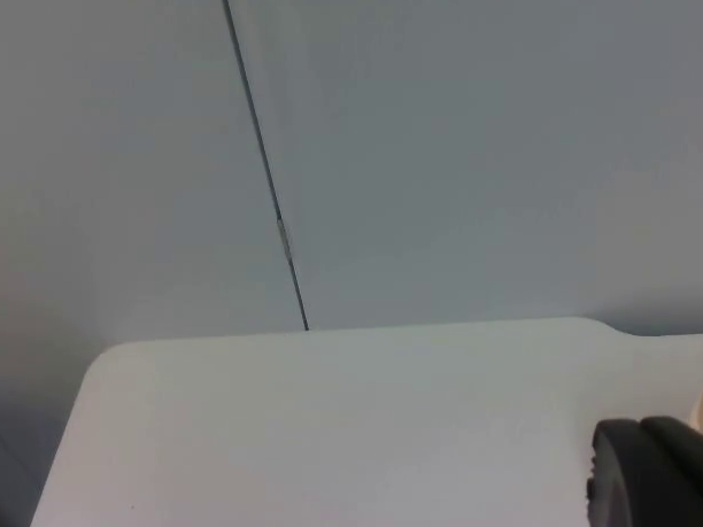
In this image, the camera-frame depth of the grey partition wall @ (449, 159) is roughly 53.8 centimeters.
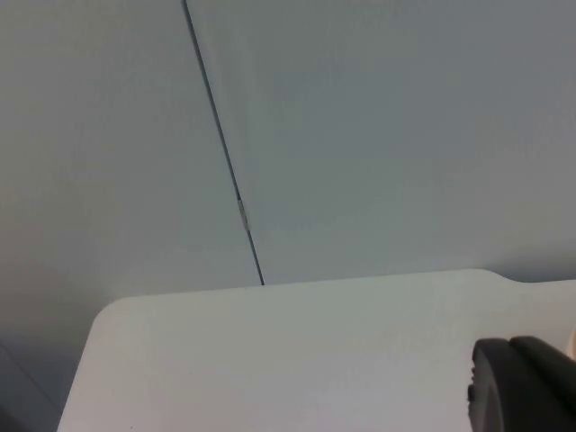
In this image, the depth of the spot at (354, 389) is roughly 58.3 centimeters.
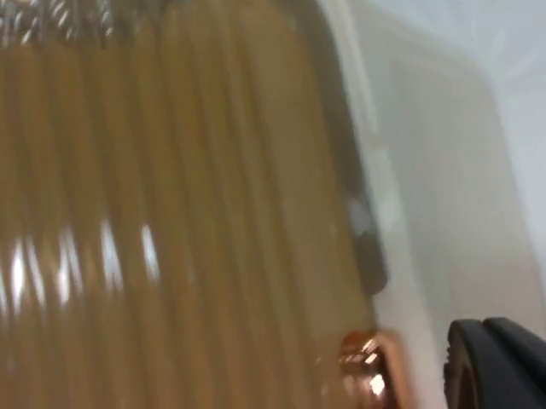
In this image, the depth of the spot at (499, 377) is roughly 9.2 centimeters.
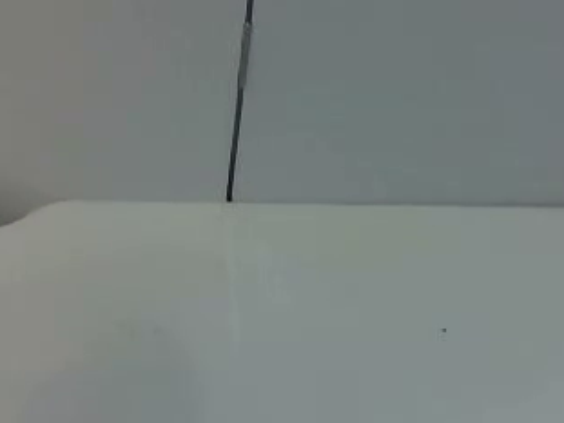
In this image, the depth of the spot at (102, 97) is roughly 66.6 centimeters.
